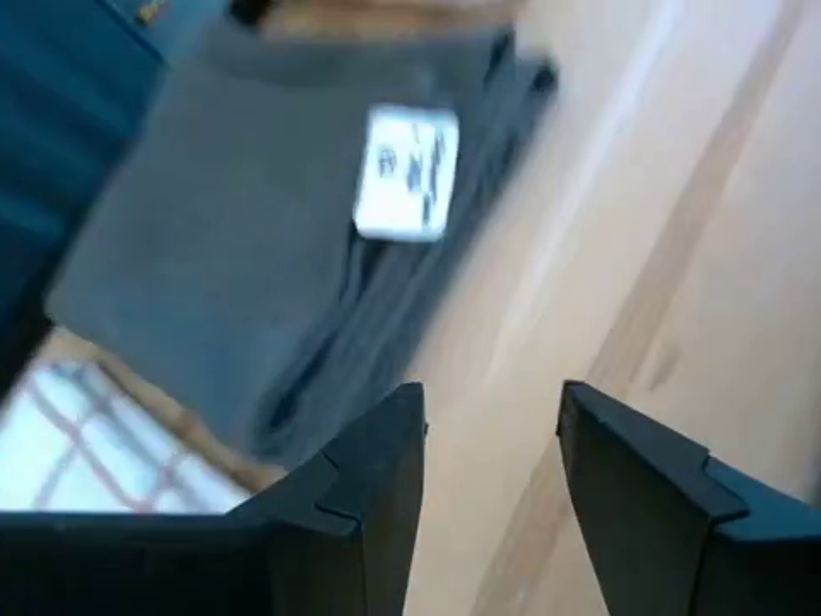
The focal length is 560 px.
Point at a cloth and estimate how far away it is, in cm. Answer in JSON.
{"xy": [259, 308], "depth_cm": 22.8}
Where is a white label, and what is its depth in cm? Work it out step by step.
Pixel: (411, 154)
Opposite edges: (363, 167), (453, 181)
Size in the image = sqrt((453 - 363)^2 + (181 - 167)^2) = 91 px
Physical size ≈ 3.6 cm
Depth = focal length * physical size / size in the image = 560 * 3.6 / 91 = 22.2 cm
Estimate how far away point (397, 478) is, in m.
0.075
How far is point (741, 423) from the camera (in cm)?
15.9
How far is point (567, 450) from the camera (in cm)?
9.8
